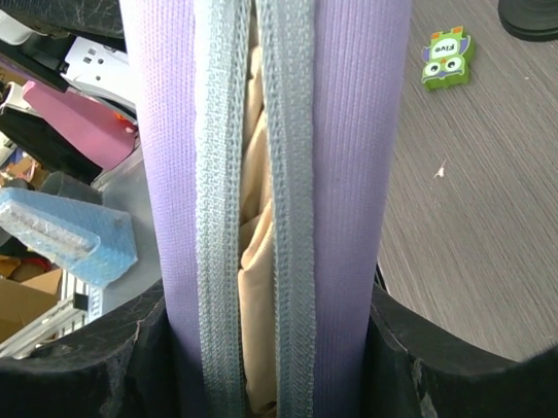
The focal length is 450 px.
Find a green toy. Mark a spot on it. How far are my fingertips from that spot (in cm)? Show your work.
Where the fingertips would meet: pixel (273, 272), depth: about 14.9 cm
Green toy: pixel (448, 55), depth: about 49.9 cm
Forward = object depth - fingertip depth = 49.9 - 14.9 = 35.0 cm
Right of the fingertips: about 19.0 cm
Down from the fingertips: about -20.5 cm
Total distance = sqrt(forward^2 + right^2 + down^2) = sqrt(35.0^2 + 19.0^2 + (-20.5)^2) = 44.8 cm
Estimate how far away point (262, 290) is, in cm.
7.6
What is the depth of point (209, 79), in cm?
6.6
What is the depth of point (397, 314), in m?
0.099
